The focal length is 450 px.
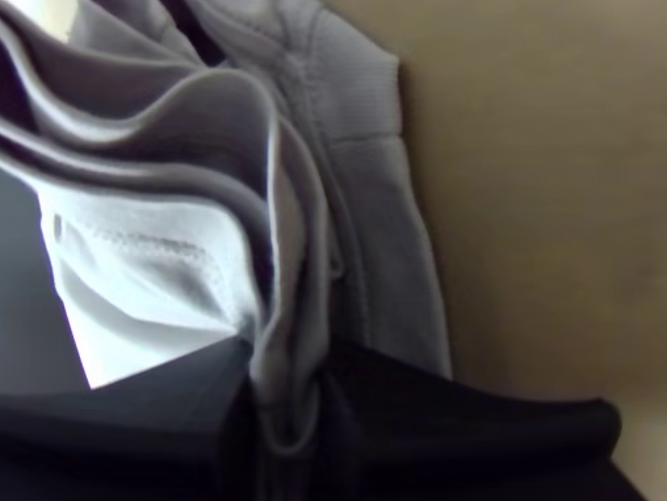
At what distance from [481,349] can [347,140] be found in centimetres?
5.0

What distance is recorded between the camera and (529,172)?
6.6cm

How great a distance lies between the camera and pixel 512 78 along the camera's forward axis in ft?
0.21

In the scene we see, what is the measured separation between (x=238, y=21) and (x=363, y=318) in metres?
0.07

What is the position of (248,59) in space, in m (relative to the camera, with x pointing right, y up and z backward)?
(-0.019, 0.044, -0.097)

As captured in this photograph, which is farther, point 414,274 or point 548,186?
point 414,274

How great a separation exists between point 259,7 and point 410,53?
0.137ft

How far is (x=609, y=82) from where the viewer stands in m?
0.05

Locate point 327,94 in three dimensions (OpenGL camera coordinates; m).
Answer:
(-0.001, 0.032, -0.089)

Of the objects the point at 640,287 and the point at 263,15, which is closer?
the point at 640,287

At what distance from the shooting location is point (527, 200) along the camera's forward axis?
2.68 inches

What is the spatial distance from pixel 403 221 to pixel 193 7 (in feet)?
0.24

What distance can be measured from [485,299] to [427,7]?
53 mm

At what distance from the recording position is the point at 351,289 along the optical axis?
98mm

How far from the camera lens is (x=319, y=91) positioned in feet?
0.29

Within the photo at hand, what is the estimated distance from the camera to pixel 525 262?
7.3 centimetres

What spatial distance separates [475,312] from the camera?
0.08 m

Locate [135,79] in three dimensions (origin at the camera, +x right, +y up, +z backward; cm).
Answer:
(-4.7, 4.1, -9.6)

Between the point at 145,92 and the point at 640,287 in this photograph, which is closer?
the point at 640,287

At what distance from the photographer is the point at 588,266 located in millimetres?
63

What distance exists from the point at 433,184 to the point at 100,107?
0.08 metres
